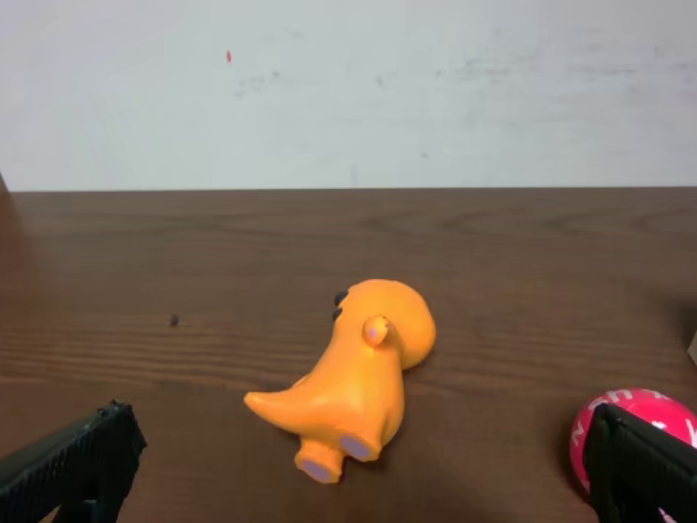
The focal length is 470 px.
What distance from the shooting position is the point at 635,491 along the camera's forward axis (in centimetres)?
7.4

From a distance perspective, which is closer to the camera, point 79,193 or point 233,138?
point 233,138

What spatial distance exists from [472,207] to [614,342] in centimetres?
25.0

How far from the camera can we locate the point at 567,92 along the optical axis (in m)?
0.52

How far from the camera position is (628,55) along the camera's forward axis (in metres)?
0.50

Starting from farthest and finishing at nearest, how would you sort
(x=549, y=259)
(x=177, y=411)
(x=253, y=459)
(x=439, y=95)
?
(x=439, y=95), (x=549, y=259), (x=177, y=411), (x=253, y=459)

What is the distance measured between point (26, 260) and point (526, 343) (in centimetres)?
50.2

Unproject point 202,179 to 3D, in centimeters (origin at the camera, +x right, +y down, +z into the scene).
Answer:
(-19.6, -11.0, 63.5)

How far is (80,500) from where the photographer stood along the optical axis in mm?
85

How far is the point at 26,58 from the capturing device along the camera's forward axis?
0.57 m

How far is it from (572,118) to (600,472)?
1.776ft

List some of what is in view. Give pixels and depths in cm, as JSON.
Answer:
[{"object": "dinosaur", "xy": [350, 369], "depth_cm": 25.3}, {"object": "ball", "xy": [671, 413], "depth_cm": 22.6}]

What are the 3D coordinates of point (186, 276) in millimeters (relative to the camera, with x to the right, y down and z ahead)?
(-156, 15, 457)

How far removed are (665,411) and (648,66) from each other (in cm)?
42.8

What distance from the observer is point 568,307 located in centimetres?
39.2

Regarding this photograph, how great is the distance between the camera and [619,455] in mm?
78

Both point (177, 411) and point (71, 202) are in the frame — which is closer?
point (177, 411)

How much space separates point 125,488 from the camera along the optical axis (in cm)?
9.6
